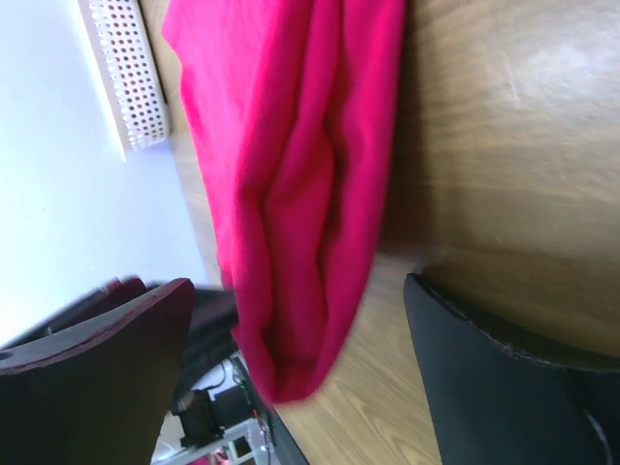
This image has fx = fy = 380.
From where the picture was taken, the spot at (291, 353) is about 0.141 m away.
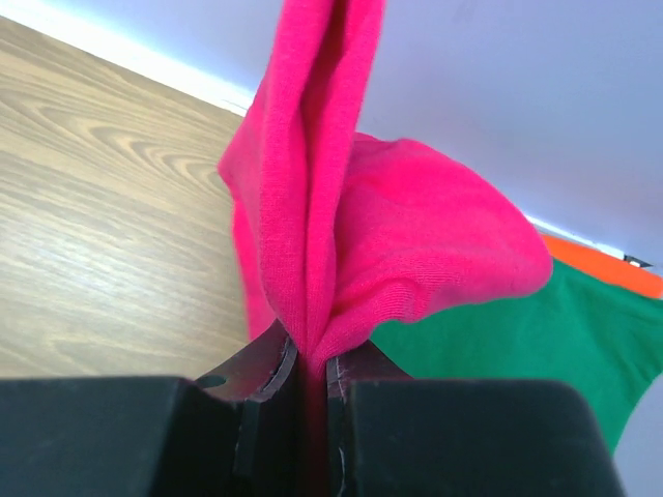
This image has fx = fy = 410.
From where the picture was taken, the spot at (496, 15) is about 0.191 m away.
